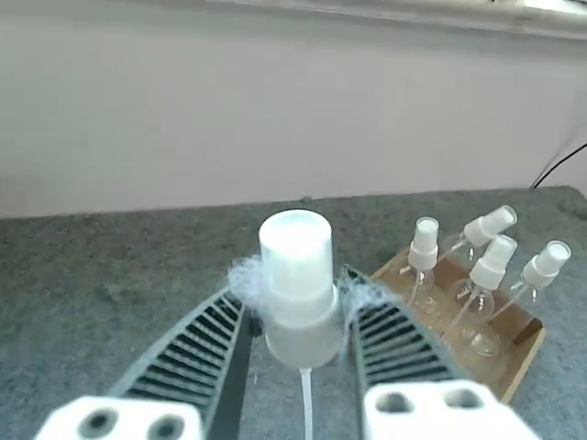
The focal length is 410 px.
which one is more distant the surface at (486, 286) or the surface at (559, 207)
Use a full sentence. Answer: For the surface at (486, 286) versus the surface at (559, 207), the deeper object is the surface at (559, 207).
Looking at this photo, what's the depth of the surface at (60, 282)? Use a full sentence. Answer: The surface at (60, 282) appears at a camera distance of 40.3 cm.
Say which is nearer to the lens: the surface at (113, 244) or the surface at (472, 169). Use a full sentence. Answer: Of the surface at (472, 169) and the surface at (113, 244), the one nearer the lens is the surface at (113, 244).
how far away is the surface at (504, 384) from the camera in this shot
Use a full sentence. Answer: In this image, the depth of the surface at (504, 384) is roughly 38.0 cm.
